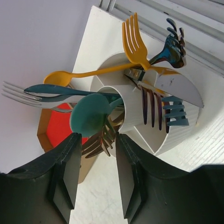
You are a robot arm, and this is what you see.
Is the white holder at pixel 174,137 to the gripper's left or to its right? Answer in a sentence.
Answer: To grasp the white holder at pixel 174,137, the jaws have to slide right.
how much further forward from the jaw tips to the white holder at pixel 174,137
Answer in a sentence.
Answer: Depth-wise, along the approach, the white holder at pixel 174,137 lies in front of the fingers by 0.03 metres.
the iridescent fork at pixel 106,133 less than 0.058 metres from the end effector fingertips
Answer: Yes
